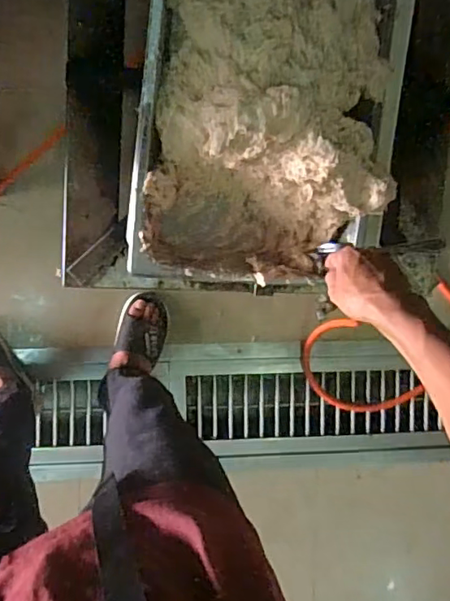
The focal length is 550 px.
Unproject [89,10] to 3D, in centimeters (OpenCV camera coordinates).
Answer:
(-19.2, -41.2, 74.0)

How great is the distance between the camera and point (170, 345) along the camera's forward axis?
1.41 metres

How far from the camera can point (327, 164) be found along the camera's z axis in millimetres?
687

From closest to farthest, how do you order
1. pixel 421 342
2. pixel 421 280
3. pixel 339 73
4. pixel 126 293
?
pixel 421 342
pixel 339 73
pixel 421 280
pixel 126 293

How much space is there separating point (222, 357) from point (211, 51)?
3.061 feet

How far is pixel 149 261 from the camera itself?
0.72 m

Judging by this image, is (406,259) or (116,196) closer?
(116,196)

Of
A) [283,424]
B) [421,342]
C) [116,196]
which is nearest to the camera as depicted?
[421,342]

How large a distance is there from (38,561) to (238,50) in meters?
0.57

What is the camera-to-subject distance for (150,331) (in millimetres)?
1371

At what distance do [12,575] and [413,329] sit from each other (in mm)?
424

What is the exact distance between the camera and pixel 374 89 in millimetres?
758

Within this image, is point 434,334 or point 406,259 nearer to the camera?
point 434,334

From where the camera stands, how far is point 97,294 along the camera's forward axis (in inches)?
56.68

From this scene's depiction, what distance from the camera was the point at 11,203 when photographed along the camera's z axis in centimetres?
131.6

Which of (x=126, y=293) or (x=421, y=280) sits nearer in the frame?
(x=421, y=280)

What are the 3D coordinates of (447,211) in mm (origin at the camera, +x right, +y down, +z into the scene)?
(359, -144, 893)

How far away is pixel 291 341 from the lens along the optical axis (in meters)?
1.49

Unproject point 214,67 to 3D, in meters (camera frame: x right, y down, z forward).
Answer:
(-0.012, -0.286, 0.653)

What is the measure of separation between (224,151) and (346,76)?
0.653 ft

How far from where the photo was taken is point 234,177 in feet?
2.56

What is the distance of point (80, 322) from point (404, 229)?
0.87m

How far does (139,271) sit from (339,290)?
0.26m
